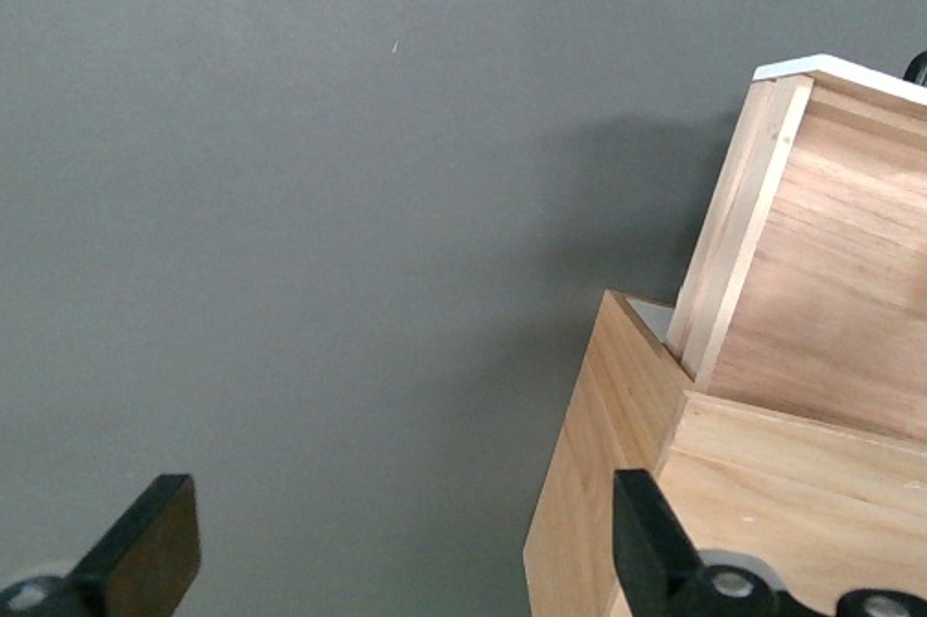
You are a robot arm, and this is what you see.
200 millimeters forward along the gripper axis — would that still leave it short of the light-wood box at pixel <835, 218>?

Yes.

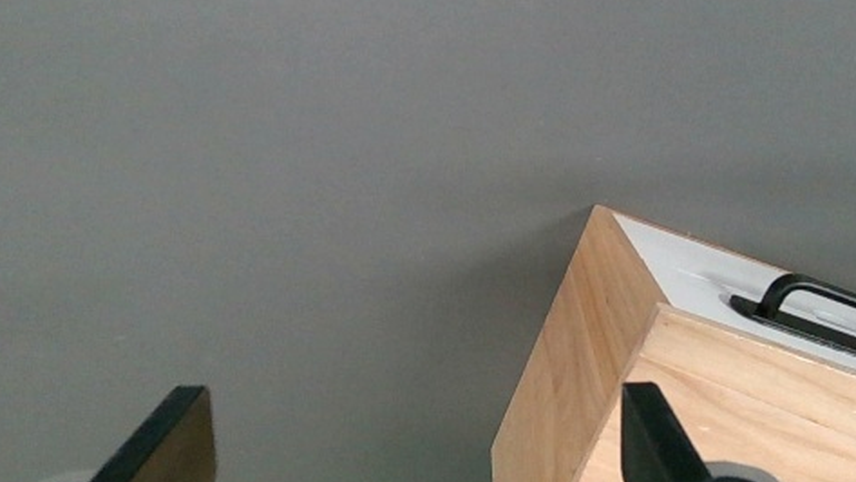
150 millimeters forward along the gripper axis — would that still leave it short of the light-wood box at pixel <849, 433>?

Yes.

